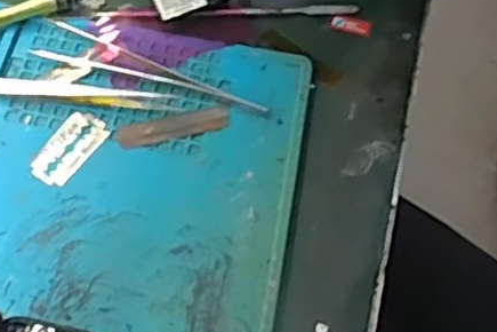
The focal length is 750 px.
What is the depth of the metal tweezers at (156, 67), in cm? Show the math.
Opposite edges: (54, 24), (266, 113)
Physical size parallel to the image plane: about 11.8 cm
Size in the image = sqrt((266 - 54)^2 + (113 - 24)^2) = 230 px
Depth = focal length * physical size / size in the image = 750 * 11.8 / 230 = 38.5 cm
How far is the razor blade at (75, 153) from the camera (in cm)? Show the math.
Opposite edges: (98, 117), (38, 180)
Physical size parallel to the image plane: about 4.3 cm
Size in the image = sqrt((98 - 38)^2 + (180 - 117)^2) = 87 px
Depth = focal length * physical size / size in the image = 750 * 4.3 / 87 = 37.1 cm
